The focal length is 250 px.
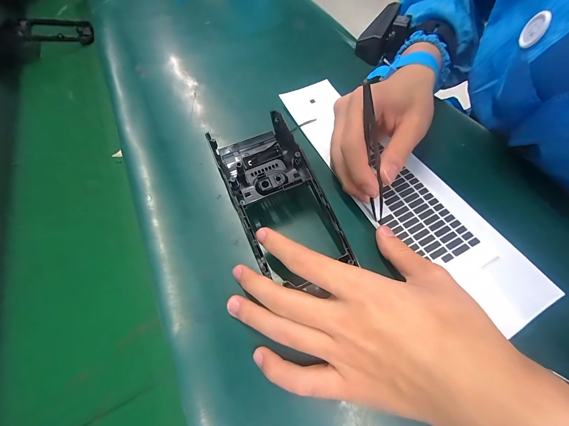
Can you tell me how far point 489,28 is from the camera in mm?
251

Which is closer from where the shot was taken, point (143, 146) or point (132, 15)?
point (143, 146)

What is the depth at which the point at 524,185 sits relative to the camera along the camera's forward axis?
9.19 inches

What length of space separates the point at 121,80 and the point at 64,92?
0.337 feet

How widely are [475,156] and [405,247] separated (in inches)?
5.97

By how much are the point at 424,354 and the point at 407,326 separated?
1.4 cm

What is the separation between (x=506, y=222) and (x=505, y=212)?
0.038ft

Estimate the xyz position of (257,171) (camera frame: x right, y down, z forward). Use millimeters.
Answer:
(-24, -37, 219)

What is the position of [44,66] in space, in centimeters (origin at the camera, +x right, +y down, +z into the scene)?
(-38.1, -23.4, 39.1)

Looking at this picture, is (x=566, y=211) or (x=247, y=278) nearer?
(x=247, y=278)

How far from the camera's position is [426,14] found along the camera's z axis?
27.0 centimetres

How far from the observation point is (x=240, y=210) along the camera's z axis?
0.649 feet

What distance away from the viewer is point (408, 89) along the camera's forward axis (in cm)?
21.0

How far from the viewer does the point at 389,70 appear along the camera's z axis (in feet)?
0.837

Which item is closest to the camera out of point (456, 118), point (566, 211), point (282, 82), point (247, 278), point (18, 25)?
point (247, 278)

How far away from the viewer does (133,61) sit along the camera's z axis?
14.72 inches

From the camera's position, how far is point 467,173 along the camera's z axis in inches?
9.79

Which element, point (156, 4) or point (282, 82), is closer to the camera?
point (282, 82)

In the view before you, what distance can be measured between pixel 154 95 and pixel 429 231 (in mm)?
369

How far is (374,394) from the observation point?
139 millimetres

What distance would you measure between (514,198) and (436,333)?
18.5 centimetres

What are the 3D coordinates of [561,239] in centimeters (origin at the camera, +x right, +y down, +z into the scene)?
(23.1, 2.2, 20.5)

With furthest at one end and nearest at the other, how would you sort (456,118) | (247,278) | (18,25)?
(18,25) → (456,118) → (247,278)
